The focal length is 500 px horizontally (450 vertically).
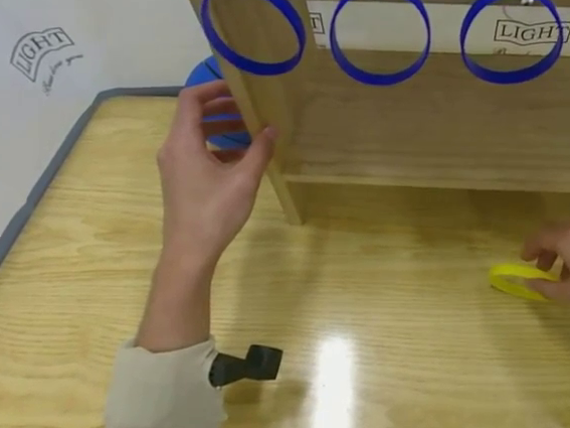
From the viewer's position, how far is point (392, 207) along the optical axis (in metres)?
0.554

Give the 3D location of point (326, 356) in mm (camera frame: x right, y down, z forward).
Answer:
(40, 143, 478)

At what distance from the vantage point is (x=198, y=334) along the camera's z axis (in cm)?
39.1

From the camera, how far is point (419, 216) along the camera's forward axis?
1.785 ft

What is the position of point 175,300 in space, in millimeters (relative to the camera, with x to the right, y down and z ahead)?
(-70, 63, 375)

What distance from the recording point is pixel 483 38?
21.65 inches

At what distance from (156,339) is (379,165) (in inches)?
9.33

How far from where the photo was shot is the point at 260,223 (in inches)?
22.75

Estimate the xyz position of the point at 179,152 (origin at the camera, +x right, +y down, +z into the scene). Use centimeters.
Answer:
(-7.1, -4.8, 37.9)

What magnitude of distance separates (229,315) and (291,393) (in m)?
0.104

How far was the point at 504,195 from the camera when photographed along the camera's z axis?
0.527m

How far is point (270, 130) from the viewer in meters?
0.428

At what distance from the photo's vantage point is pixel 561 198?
509mm

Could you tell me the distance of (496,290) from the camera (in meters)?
0.474
